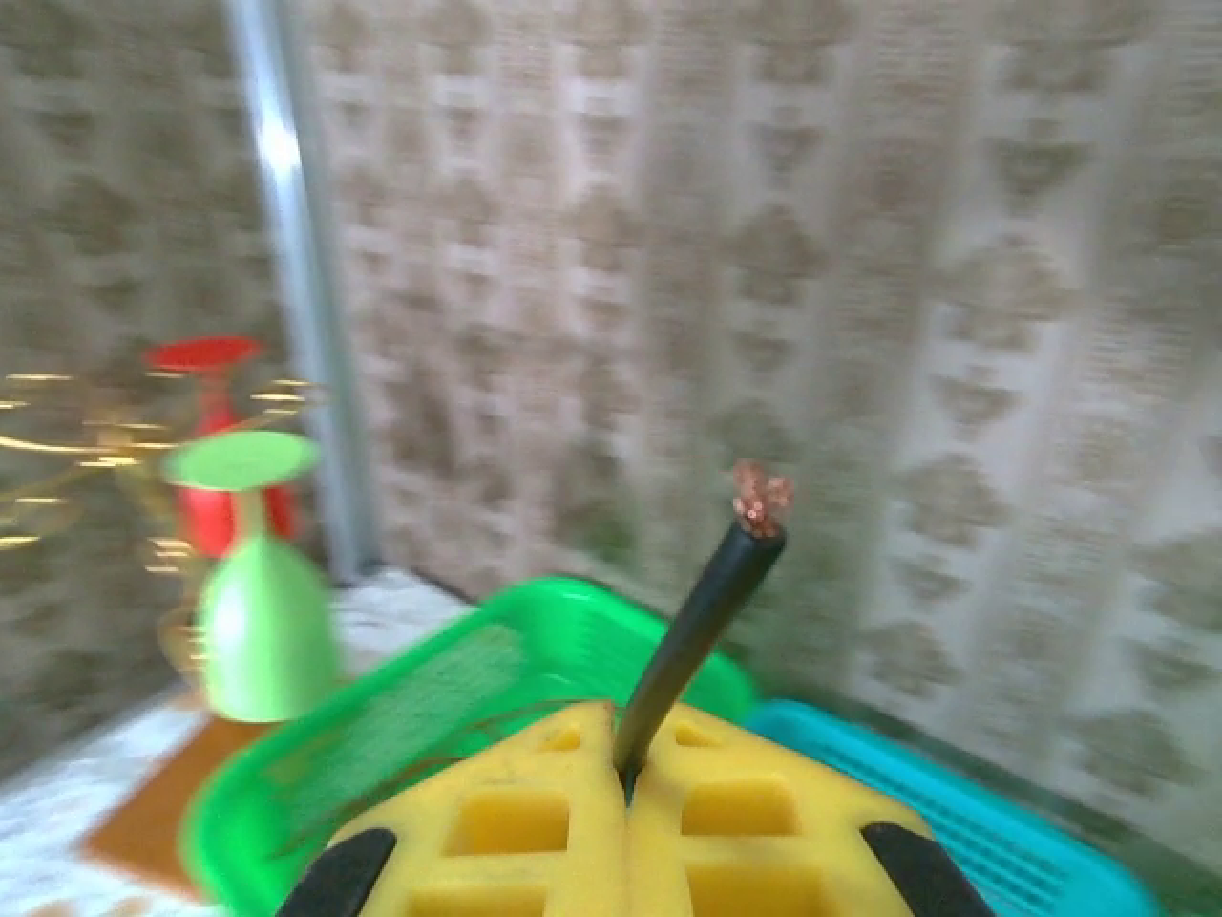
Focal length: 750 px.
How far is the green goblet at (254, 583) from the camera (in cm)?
46.9
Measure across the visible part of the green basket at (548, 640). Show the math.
Real size ≈ 38.1 cm
Edge pixels: (189, 871), (633, 604)
Apparent size = √((633 − 189)² + (871 − 604)²) = 518 px
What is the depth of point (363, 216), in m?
0.72
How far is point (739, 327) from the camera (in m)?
0.53
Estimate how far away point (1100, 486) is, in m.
0.42
